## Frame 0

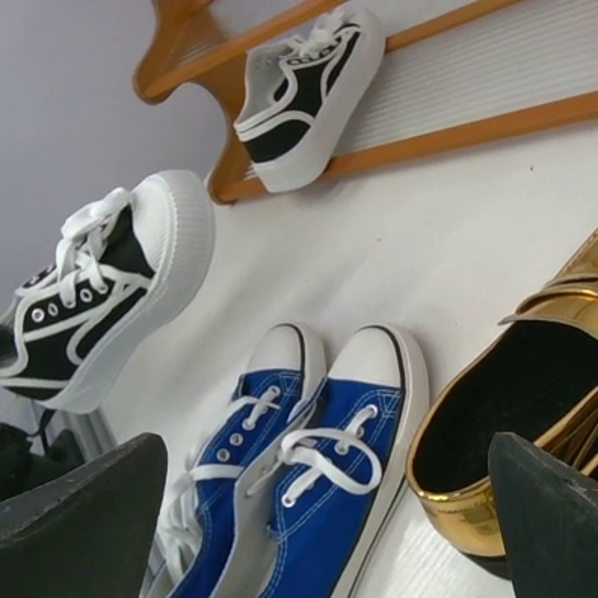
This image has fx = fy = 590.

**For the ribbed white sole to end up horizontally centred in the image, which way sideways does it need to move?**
right

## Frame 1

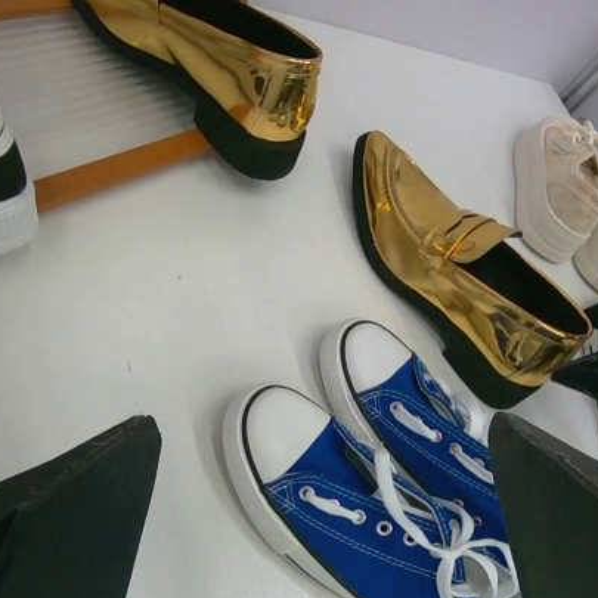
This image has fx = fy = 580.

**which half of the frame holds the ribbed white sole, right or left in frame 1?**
right

